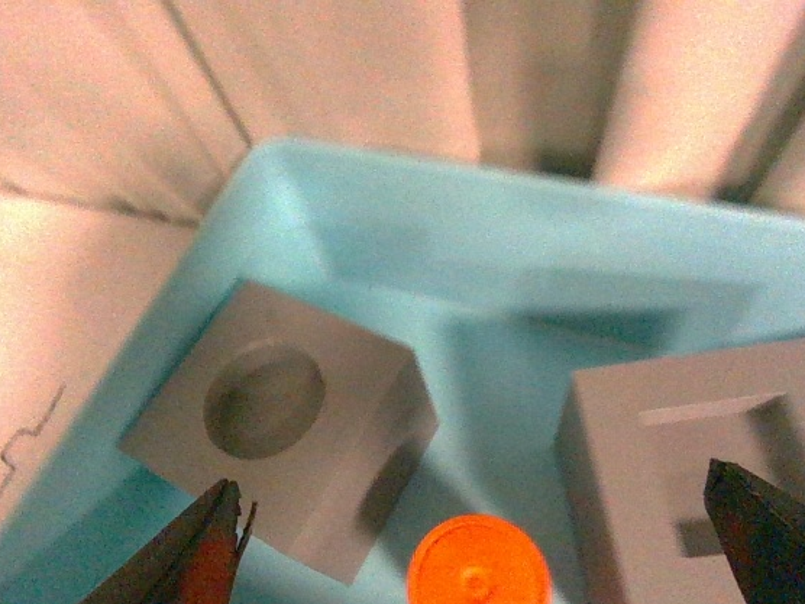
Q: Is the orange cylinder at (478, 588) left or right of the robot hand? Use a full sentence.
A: Horizontally, the orange cylinder at (478, 588) is offset from the gripper to the right.
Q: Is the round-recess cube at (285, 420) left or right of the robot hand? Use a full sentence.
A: Horizontally, the round-recess cube at (285, 420) is offset from the gripper to the left.
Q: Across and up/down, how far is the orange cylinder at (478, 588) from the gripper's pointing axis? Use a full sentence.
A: It's 1.6 centimeters right and 8.6 centimeters down in the gripper's frame.
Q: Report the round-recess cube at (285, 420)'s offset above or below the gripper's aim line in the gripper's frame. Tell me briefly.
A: Go 6.6 centimeters down.
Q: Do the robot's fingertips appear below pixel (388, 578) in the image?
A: No.
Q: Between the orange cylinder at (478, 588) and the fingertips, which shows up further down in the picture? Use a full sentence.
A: In the picture, the orange cylinder at (478, 588) appears further down.
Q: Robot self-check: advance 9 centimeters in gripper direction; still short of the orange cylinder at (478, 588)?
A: No
